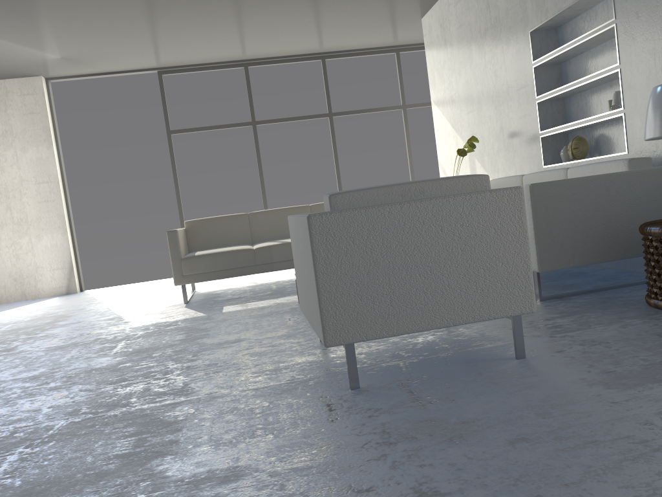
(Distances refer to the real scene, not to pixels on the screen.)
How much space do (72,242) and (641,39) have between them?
6.05 m

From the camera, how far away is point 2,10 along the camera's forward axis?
4.58 metres

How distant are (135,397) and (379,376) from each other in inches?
36.1

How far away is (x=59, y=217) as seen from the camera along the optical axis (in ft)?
21.6

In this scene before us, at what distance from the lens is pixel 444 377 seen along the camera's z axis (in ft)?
6.23

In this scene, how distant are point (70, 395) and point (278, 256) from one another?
2453mm

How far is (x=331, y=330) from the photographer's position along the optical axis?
1.86 meters

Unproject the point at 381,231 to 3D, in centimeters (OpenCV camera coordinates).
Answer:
(16, -6, 187)

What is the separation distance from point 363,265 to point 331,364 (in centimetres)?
56

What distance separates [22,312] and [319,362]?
424 centimetres

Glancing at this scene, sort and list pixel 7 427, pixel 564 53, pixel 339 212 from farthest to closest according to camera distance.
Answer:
pixel 564 53, pixel 7 427, pixel 339 212

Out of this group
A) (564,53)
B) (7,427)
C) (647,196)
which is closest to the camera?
(7,427)

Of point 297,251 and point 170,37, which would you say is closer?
point 297,251

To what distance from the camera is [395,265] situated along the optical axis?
6.18ft

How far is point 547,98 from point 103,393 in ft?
11.2

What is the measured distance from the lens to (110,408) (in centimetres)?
205

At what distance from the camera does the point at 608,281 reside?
3.17 m

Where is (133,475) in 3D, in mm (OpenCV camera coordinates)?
(-501, 577, 1455)

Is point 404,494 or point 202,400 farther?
point 202,400

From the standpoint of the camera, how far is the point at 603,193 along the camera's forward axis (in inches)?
112

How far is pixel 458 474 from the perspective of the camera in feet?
4.08

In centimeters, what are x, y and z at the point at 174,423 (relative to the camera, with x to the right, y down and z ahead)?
(-49, 55, 180)

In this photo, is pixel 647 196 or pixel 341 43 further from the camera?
pixel 341 43
